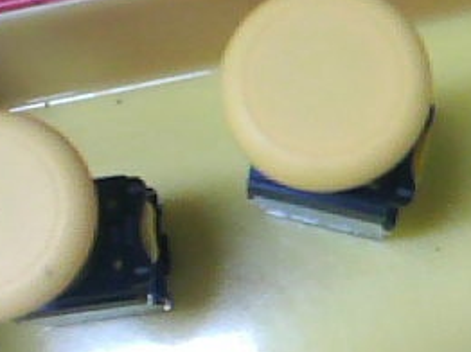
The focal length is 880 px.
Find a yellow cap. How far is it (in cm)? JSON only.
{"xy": [324, 67], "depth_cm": 15.8}
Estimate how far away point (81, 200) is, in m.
0.16
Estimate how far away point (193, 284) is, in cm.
23.1
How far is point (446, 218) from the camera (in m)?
0.23
